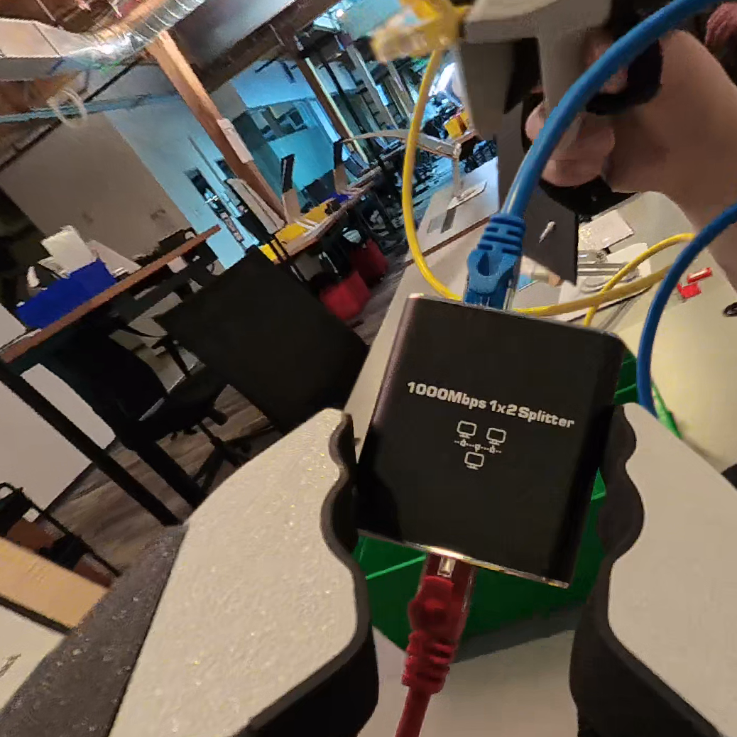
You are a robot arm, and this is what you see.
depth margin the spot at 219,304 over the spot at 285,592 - 154.4 centimetres
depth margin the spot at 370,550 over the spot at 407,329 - 37.4 centimetres
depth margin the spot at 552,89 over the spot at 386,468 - 9.0 centimetres
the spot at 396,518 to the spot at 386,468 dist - 1.1 centimetres
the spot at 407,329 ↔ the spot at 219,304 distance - 153.8 centimetres
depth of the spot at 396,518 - 12.4 centimetres
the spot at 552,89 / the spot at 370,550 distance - 40.2 centimetres
